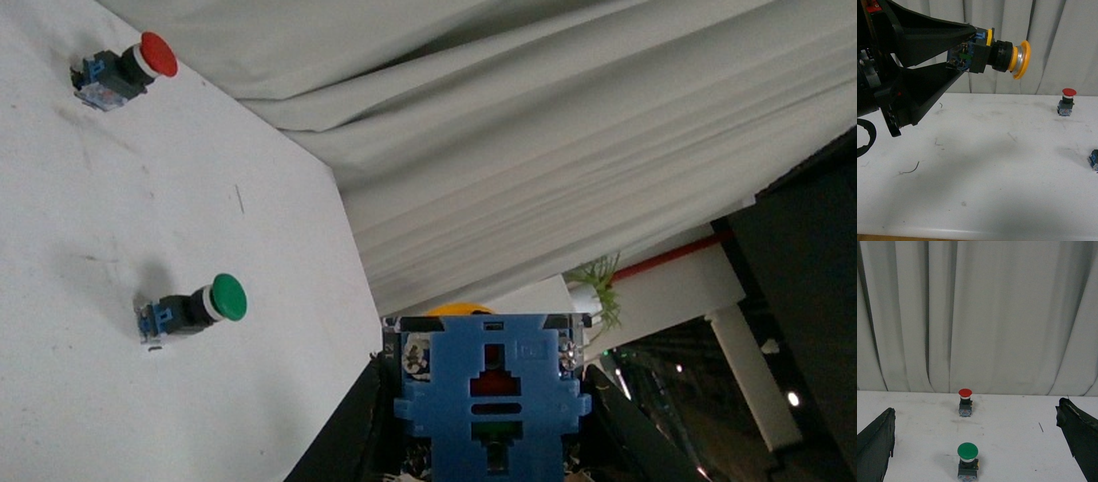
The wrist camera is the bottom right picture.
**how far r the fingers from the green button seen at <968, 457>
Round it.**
28 centimetres

